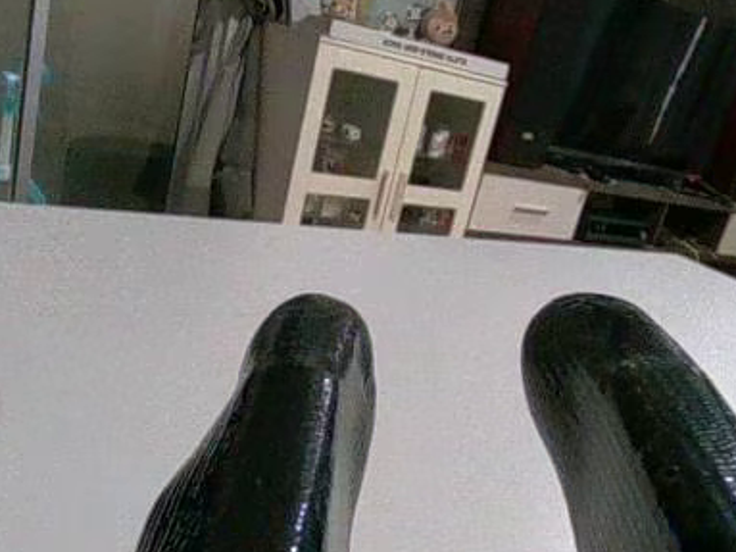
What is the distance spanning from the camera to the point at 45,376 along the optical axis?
1.163 feet

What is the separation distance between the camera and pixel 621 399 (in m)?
0.08

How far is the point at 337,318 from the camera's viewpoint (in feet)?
0.32

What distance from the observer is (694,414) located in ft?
0.23

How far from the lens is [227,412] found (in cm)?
7.9

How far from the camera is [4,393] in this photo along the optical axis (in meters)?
0.33

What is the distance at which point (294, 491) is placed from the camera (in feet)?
0.21

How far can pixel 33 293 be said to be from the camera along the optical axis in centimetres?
44.0

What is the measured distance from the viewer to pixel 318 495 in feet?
0.21
